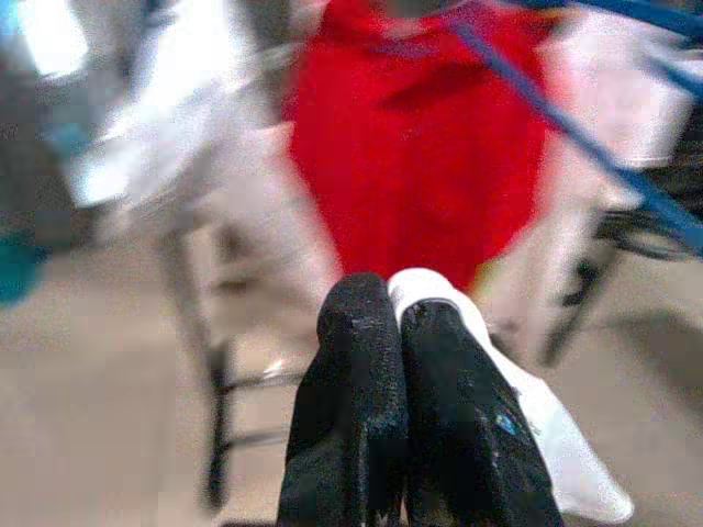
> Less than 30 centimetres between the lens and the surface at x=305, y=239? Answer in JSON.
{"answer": false}
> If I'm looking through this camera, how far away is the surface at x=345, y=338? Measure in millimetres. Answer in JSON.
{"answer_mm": 70}
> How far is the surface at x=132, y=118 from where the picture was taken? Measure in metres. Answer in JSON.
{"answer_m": 0.414}
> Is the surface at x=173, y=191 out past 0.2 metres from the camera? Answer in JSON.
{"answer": true}
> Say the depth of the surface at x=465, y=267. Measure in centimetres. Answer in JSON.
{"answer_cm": 64.5}
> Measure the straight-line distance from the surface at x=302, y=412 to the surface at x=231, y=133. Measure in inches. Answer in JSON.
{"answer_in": 16.7}
